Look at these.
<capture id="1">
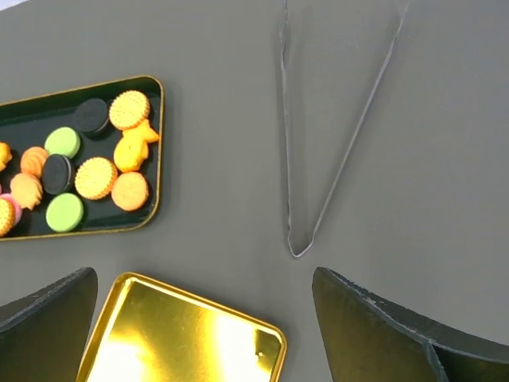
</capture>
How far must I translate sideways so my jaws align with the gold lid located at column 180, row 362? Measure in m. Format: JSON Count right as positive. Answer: {"right_m": -0.025}
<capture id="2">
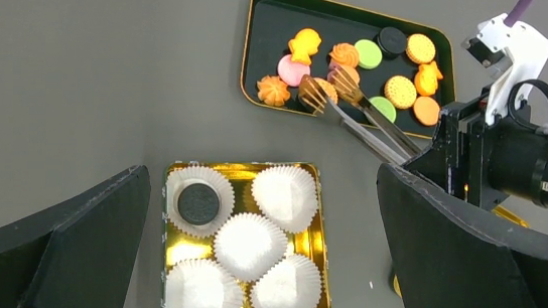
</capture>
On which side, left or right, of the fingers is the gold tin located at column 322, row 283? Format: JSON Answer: {"answer": "right"}
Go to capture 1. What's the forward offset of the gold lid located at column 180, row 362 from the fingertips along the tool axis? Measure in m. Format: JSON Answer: {"answer_m": 0.037}
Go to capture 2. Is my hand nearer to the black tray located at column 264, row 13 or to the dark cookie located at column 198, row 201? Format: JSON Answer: {"answer": "dark cookie"}
